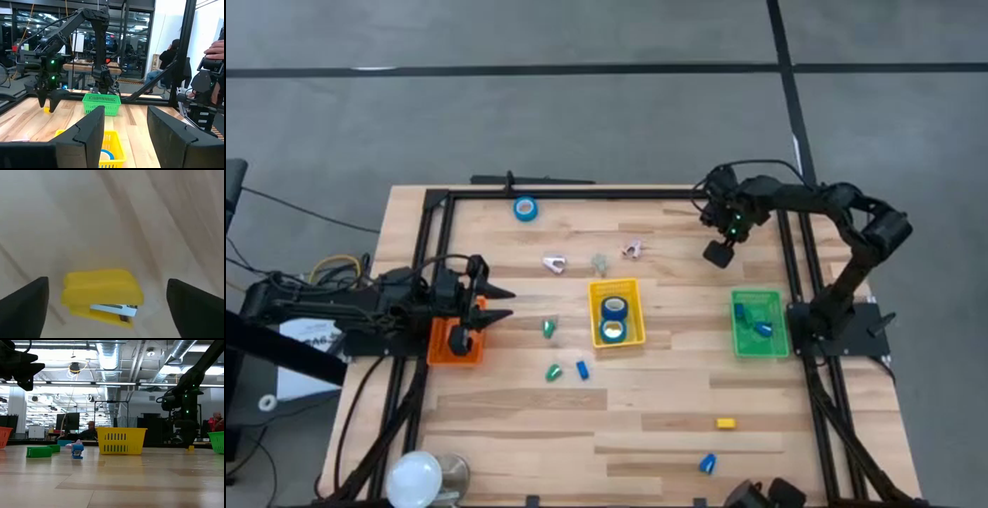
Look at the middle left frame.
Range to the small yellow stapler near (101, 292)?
97mm
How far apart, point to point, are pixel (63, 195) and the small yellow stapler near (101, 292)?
46mm
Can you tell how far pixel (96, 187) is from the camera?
96mm
